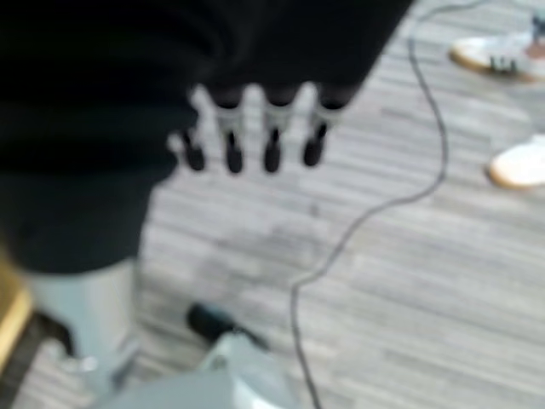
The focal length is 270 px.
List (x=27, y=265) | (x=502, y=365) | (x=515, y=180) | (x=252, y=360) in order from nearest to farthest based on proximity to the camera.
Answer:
1. (x=27, y=265)
2. (x=252, y=360)
3. (x=502, y=365)
4. (x=515, y=180)

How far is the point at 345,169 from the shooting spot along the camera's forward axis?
0.692 m

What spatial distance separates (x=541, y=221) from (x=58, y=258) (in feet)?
2.905

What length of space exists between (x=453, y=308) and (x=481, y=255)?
14.2cm

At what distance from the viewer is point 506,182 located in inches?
24.54

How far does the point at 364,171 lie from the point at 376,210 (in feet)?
0.359

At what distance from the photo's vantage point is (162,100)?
0.127m

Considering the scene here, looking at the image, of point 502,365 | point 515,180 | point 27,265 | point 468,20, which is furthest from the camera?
point 468,20

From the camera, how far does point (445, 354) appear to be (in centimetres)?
52.4

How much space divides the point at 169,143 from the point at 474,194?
29.71 inches

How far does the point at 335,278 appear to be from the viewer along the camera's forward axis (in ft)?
1.949

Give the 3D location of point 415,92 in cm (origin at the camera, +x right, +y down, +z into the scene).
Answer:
(44.5, -35.6, 76.8)

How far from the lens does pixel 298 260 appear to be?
2.015ft

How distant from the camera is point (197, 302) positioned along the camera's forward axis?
0.595 meters

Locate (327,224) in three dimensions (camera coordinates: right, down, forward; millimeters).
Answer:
(162, 17, 641)

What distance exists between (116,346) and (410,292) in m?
0.568

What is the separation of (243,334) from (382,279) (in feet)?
1.042

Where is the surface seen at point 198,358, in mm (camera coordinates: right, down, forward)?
(-124, 287, 550)

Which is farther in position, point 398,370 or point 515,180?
point 515,180

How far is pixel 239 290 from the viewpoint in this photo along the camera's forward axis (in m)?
0.597

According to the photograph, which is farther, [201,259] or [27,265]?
[201,259]

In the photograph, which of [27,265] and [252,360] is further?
[252,360]

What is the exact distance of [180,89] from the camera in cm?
12.8
